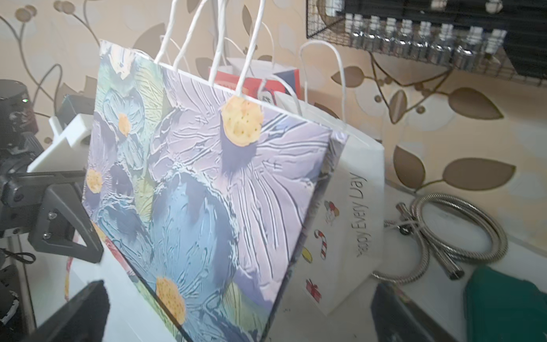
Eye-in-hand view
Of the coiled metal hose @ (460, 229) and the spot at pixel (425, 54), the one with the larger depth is the coiled metal hose @ (460, 229).
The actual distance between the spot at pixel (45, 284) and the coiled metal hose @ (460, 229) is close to 81.8 cm.
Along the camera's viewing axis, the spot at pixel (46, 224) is 24.2 cm out.
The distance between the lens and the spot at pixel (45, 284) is 48.4 cm.
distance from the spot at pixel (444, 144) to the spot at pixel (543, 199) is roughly 17.0 cm
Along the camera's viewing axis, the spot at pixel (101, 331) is 8.9 cm out.
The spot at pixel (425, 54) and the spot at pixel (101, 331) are 45.3 cm apart.
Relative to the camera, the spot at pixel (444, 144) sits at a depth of 59.1 cm.
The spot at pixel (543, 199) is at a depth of 54.5 cm.
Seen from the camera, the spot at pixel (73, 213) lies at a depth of 23.7 cm.
